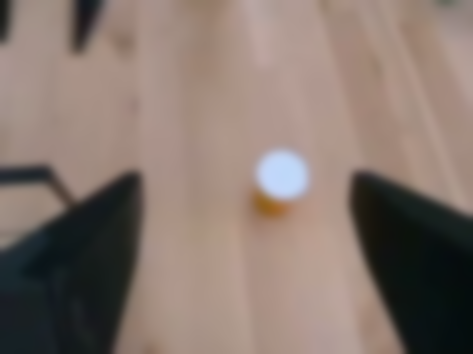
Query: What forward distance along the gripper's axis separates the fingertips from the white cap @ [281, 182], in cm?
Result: 23
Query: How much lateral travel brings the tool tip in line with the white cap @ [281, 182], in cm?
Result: right 5
